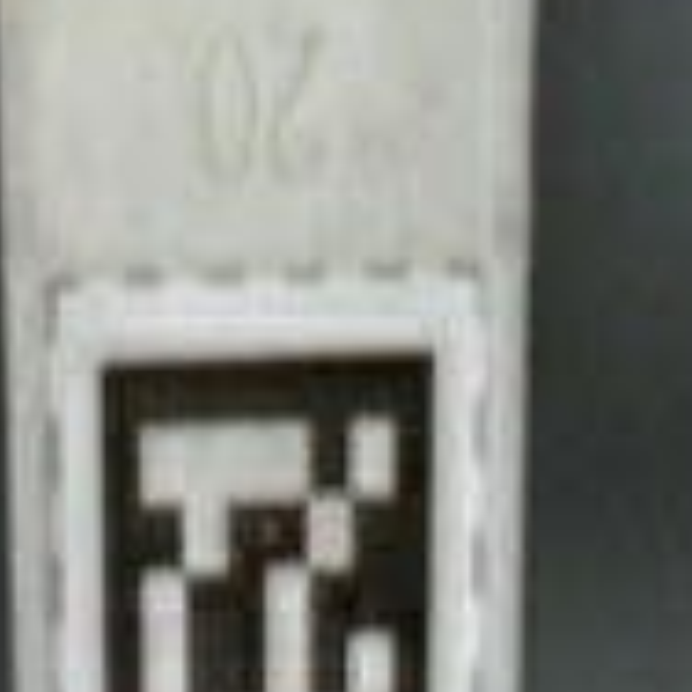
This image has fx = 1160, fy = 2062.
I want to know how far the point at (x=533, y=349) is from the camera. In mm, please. 109 mm
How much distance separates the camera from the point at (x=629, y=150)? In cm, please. 11 cm
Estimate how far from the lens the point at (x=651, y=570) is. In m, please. 0.11 m
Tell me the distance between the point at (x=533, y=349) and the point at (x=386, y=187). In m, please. 0.05 m
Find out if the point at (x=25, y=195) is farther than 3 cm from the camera yes
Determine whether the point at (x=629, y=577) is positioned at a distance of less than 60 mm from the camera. no
